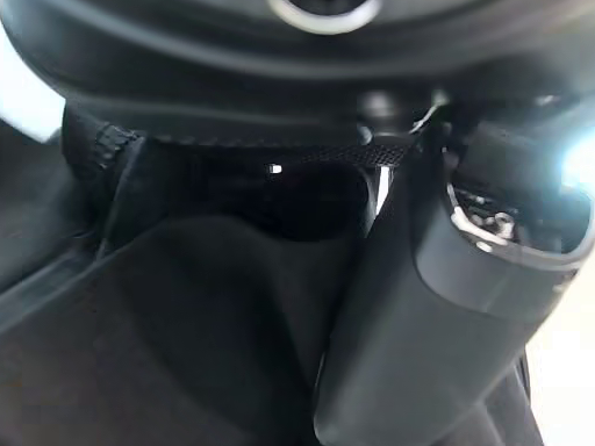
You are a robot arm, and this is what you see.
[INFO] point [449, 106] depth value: 0.059 m.
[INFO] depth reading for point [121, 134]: 0.090 m.
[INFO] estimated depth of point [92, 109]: 0.065 m.
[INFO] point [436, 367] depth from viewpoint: 0.065 m.
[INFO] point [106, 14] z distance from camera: 0.048 m.
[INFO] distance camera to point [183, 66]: 0.054 m.
